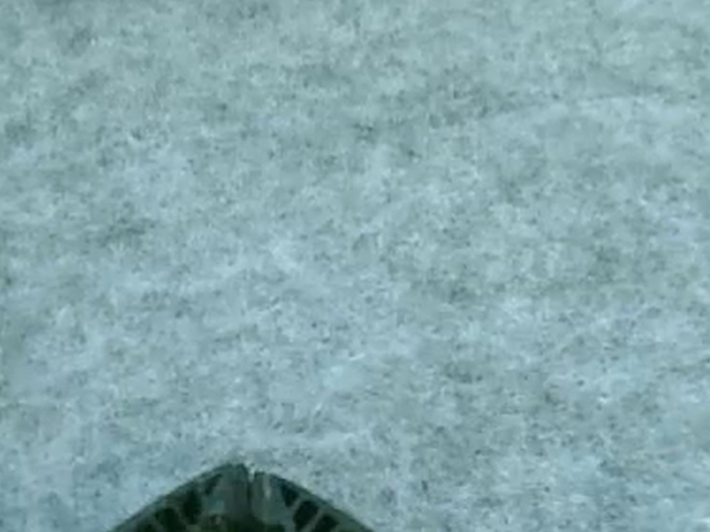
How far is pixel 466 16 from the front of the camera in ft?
0.648

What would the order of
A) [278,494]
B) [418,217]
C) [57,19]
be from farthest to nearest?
[57,19] → [418,217] → [278,494]

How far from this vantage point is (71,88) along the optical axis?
0.623 feet

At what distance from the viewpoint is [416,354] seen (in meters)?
0.163

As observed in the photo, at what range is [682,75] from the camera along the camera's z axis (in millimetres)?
190

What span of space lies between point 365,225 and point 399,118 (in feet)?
0.087

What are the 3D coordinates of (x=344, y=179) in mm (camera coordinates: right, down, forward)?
(-2, -18, 179)

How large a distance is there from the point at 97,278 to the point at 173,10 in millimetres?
68

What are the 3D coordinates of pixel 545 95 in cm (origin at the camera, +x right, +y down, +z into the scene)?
(4.0, -3.6, 18.8)

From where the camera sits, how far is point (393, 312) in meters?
0.166

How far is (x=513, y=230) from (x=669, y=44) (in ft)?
0.188

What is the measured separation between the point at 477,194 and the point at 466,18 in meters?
0.045

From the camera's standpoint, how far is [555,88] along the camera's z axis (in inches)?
7.43

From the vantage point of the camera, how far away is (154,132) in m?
0.185

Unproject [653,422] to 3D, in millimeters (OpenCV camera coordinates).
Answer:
(54, 29, 158)

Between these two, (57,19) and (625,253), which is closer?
(625,253)

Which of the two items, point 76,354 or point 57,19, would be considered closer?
point 76,354

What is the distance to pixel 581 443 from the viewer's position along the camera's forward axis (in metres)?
0.156

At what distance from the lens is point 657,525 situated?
0.150 meters

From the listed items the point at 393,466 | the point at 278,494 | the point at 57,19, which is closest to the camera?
the point at 278,494

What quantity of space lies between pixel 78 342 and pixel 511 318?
0.084 metres

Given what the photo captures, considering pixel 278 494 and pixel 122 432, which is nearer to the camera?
pixel 278 494

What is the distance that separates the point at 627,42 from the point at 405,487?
0.109 meters
